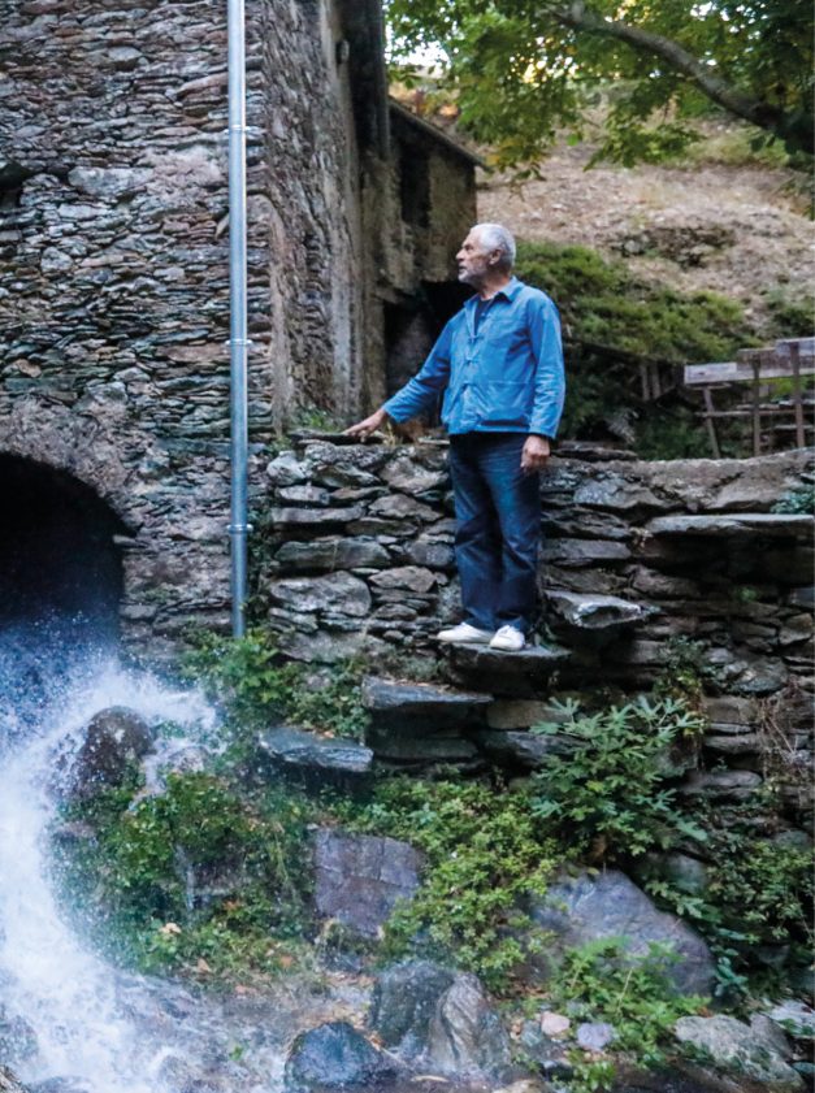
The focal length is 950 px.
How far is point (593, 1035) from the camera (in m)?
4.023
